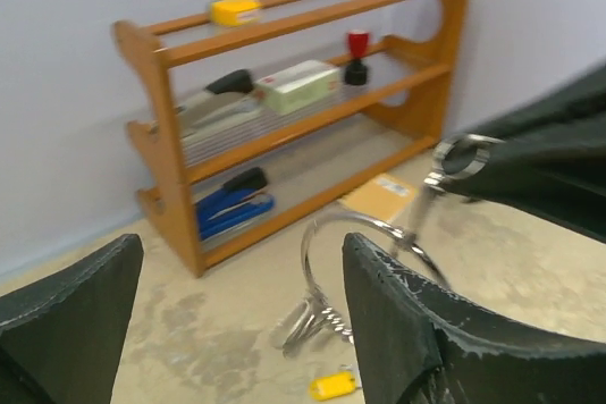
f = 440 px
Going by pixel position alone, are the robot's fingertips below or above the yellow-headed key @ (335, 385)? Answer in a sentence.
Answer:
In the image, the robot's fingertips are above the yellow-headed key @ (335, 385).
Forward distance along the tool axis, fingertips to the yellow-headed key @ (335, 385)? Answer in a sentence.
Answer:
Along where the gripper points, the separation between its tips and the yellow-headed key @ (335, 385) is 5.4 centimeters.
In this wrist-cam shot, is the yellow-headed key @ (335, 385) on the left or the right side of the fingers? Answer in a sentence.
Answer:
The side of the gripper that the yellow-headed key @ (335, 385) is on is the right.
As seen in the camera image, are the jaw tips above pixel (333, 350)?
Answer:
Yes.
